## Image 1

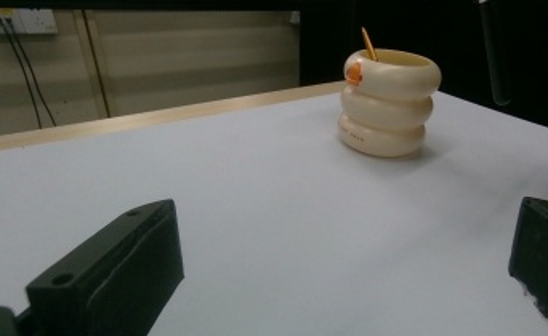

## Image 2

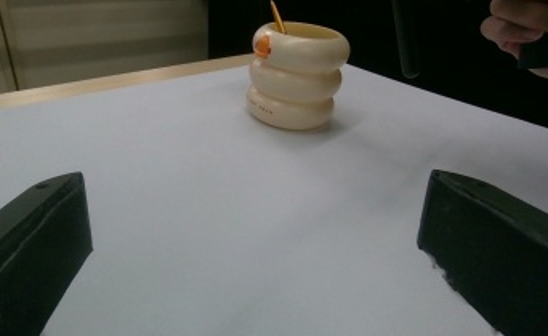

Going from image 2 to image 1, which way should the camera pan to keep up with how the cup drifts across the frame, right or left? right
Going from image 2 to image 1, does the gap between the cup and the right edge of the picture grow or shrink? shrink
